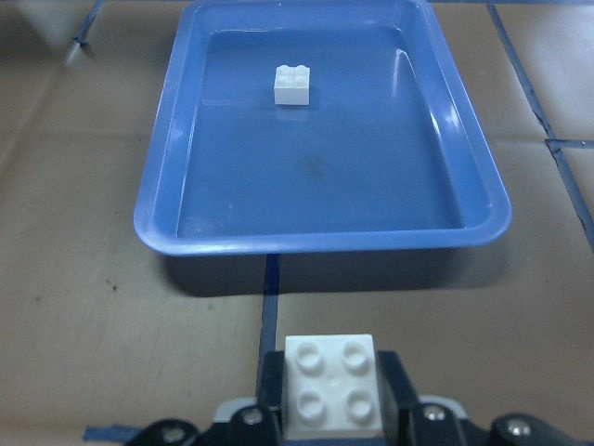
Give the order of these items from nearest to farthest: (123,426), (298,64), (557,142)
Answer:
(123,426) → (557,142) → (298,64)

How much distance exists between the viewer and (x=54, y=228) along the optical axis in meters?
0.327

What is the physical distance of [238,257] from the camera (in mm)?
310

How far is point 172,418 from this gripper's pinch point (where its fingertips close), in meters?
0.135

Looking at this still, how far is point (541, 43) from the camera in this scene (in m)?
0.462

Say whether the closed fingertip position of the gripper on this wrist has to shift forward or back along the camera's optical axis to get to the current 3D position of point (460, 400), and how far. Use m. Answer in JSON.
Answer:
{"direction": "forward", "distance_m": 0.093}

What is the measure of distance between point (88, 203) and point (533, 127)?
387 millimetres

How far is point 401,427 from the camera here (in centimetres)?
11.8

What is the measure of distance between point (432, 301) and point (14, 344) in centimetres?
27.4

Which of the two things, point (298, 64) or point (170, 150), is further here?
point (298, 64)

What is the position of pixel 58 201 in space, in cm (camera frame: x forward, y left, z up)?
(34.2, 19.1, 1.8)

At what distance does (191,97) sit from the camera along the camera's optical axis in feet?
1.333

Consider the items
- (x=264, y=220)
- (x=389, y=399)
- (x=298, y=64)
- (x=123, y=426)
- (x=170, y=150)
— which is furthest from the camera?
(x=298, y=64)

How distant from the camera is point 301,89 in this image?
0.390 m

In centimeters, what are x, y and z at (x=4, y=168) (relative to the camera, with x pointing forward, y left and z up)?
(36.2, 24.8, 4.7)

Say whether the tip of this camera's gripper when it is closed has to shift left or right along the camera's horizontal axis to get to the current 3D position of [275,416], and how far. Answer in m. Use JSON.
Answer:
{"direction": "left", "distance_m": 0.018}

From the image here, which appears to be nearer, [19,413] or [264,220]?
[19,413]

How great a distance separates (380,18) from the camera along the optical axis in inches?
18.73

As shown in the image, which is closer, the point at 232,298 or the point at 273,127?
the point at 232,298

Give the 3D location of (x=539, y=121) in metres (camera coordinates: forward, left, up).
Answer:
(0.394, -0.221, 0.094)

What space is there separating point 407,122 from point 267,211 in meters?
0.159

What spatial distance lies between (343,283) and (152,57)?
32.2 centimetres

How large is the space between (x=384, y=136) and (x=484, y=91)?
12.1 cm

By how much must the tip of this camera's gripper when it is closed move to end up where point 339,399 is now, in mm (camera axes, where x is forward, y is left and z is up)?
(-18, -1, 0)

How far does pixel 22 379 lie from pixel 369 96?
0.355 m

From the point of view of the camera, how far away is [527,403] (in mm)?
252

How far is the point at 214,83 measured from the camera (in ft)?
1.395
